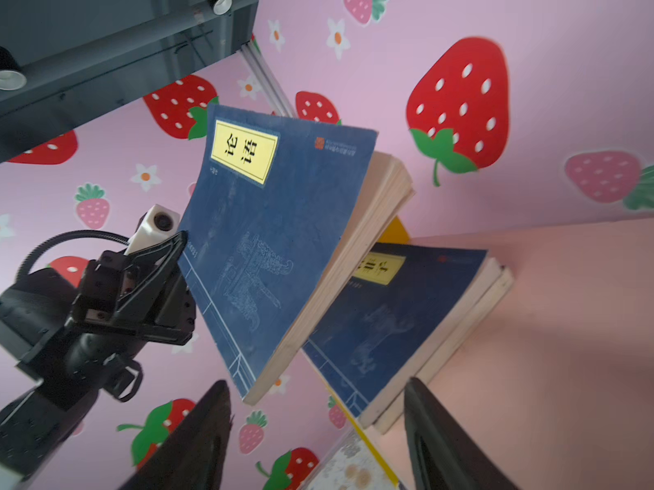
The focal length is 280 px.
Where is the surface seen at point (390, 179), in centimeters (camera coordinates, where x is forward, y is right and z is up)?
(13.0, 2.9, 2.9)

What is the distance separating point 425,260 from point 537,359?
9.6cm

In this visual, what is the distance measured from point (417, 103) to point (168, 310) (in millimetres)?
458

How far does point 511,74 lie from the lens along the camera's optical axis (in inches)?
13.39

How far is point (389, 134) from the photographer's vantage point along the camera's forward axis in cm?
54.4

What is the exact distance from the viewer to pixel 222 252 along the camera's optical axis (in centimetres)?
18.8

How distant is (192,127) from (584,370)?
789 millimetres

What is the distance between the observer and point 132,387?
306mm

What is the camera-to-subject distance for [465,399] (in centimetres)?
14.5

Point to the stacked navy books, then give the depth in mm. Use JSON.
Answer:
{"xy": [396, 313], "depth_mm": 201}

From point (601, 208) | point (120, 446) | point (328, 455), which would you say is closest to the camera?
point (601, 208)

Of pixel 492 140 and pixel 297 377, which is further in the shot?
pixel 297 377

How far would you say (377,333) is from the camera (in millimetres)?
198

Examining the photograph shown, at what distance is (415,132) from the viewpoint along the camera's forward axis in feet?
1.620

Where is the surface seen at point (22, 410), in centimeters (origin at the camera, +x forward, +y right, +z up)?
(24.2, -27.6, -14.1)

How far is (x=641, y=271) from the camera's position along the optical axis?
5.74 inches

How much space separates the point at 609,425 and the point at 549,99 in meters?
0.350

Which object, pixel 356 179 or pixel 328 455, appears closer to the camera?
pixel 356 179
